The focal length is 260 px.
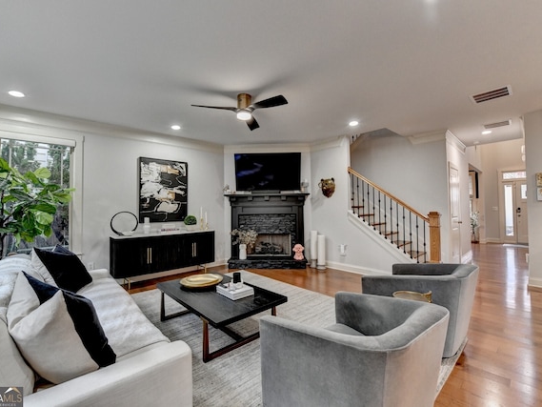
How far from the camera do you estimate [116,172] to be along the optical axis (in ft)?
14.1

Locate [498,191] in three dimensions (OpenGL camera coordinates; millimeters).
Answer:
(7288, 396, -8316)

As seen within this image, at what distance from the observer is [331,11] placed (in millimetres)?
1842

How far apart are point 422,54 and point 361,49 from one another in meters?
0.60

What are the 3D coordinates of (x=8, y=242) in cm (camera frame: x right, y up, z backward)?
(-364, -54, -351)

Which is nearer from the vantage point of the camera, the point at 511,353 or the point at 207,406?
the point at 207,406

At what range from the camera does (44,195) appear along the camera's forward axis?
120 inches

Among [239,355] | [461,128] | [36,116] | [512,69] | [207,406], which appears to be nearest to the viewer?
[207,406]

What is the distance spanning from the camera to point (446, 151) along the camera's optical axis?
486 centimetres

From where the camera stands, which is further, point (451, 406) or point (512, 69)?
point (512, 69)

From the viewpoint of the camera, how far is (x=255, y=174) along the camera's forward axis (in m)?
5.55

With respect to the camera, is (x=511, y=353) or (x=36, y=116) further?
(x=36, y=116)

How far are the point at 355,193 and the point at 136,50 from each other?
196 inches

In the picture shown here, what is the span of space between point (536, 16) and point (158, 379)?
340 cm

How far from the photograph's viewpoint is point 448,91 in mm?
3158

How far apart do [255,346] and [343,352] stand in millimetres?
1473

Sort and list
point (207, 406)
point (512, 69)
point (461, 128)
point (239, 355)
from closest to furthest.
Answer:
point (207, 406) < point (239, 355) < point (512, 69) < point (461, 128)

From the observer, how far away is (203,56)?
2357 millimetres

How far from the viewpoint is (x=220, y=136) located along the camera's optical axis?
500cm

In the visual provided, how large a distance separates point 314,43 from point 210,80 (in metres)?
1.19

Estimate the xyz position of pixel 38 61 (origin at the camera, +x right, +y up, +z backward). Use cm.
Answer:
(-218, 133, -237)

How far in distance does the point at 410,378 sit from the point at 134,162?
15.6 feet

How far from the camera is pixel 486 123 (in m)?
4.46
